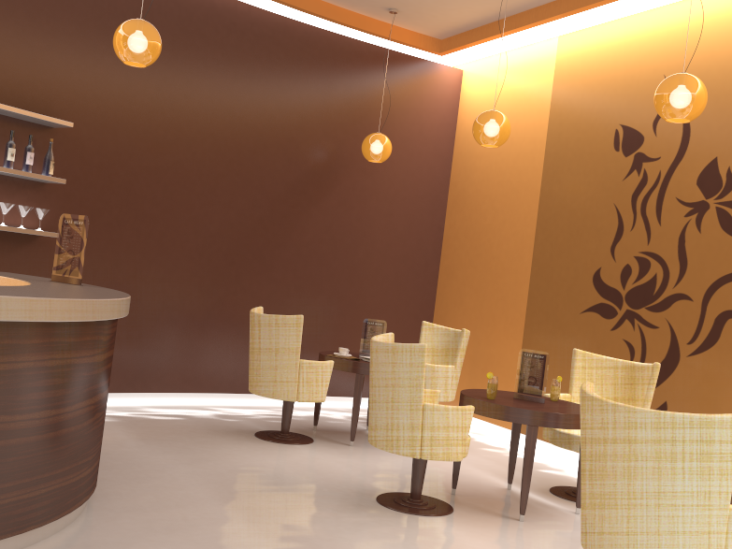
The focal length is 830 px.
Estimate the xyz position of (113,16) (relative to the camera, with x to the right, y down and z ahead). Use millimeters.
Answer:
(-2112, -2159, 6856)

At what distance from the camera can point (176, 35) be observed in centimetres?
731

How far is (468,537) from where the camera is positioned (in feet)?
15.1

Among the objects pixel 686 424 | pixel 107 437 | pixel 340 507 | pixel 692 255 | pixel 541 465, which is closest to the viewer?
pixel 686 424

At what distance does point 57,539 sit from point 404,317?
563 cm

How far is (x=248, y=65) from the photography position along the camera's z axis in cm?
783

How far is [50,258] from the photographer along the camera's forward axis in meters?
6.62

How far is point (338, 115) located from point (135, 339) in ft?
10.0

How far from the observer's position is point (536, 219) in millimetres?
7921

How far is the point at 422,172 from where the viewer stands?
9.04 m

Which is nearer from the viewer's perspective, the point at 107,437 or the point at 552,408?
the point at 552,408

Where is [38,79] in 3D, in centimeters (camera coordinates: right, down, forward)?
(-255, -152, 639)

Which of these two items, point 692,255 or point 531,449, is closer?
point 531,449

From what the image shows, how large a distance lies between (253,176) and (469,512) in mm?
4099

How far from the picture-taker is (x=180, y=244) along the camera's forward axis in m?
7.51

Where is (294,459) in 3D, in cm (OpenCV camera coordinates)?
(-52, 133, 595)

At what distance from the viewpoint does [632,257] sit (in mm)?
6843

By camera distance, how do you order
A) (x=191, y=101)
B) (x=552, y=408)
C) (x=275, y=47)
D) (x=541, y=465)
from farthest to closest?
(x=275, y=47) → (x=191, y=101) → (x=541, y=465) → (x=552, y=408)

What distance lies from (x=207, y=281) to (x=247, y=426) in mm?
1526

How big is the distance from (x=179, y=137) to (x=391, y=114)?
2.43m

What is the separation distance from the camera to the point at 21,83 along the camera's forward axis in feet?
20.6

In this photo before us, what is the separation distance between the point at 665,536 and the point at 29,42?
560 centimetres

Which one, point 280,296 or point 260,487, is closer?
point 260,487
